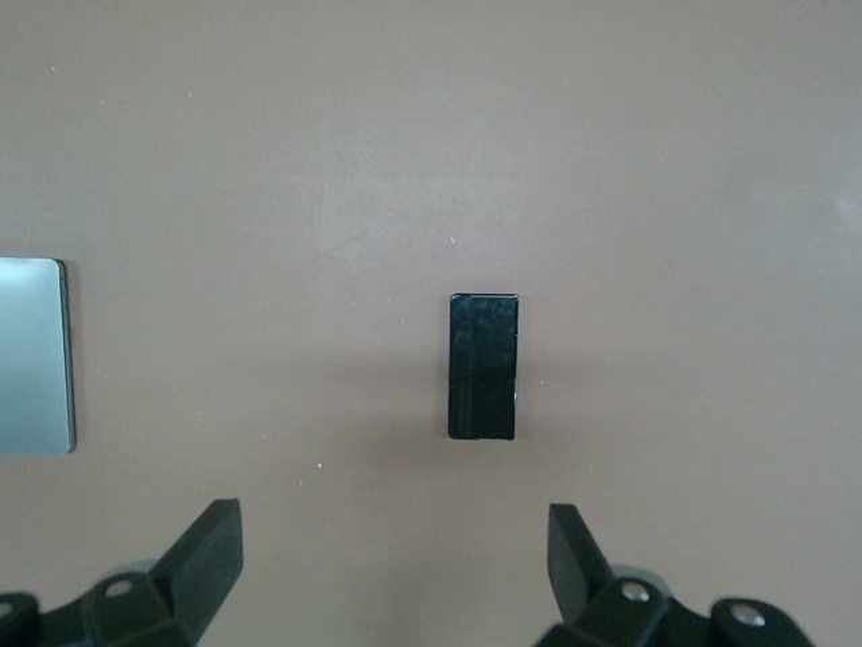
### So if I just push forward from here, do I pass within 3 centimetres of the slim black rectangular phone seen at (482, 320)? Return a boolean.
false

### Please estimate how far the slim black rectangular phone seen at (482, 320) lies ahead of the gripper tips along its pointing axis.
Estimated 38.7 centimetres.

